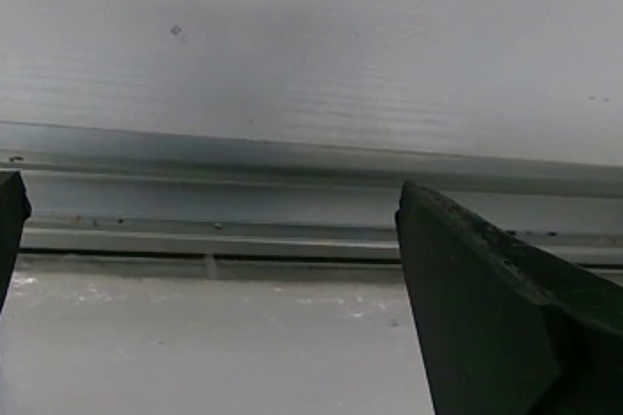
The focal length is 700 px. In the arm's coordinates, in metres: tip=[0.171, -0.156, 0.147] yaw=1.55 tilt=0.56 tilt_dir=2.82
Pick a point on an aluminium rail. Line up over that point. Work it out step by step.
Aluminium rail: pixel (235, 181)
Spot straight below the gripper: (157, 38)
Offset right in the image ≈ 0.034 m
Offset up in the image ≈ -0.070 m
Image right, in the arm's axes = (cos(yaw), sin(yaw)) = (cos(1.55), sin(1.55)) = (0.021, 1.000)
Image up, in the arm's axes = (-sin(yaw), cos(yaw)) = (-1.000, 0.021)
Move = offset right · image right + offset up · image up = 0.034 · (0.021, 1.000) + (-0.070) · (-1.000, 0.021) = (0.071, 0.033) m
Target = tip + move = (0.171, -0.156) + (0.071, 0.033) = (0.242, -0.123) m
Distance to move = √(0.071² + 0.033²) = 0.078 m
Lined up to begin with (within 0.02 m)? 0.078 ≥ 0.02, so no
